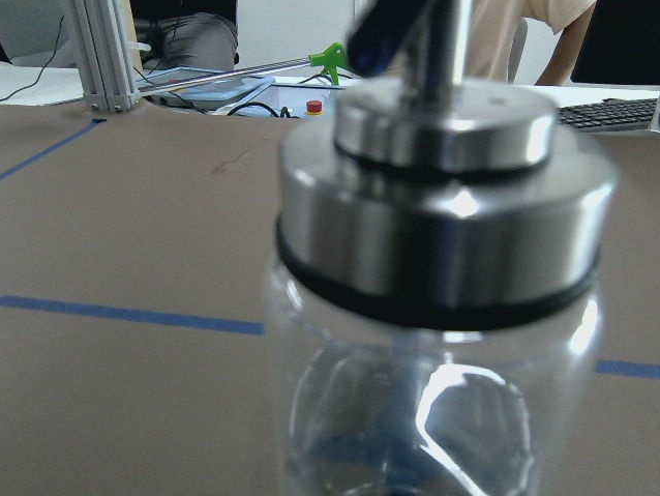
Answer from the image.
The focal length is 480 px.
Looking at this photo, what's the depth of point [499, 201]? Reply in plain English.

The z-distance from the camera to point [499, 201] is 197 mm.

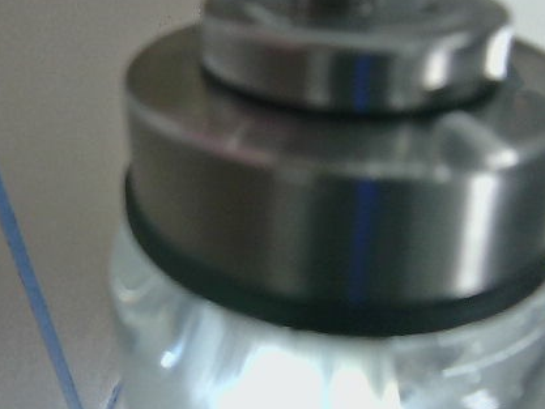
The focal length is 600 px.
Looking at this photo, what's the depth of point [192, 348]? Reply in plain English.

The z-distance from the camera to point [192, 348] is 265 mm.

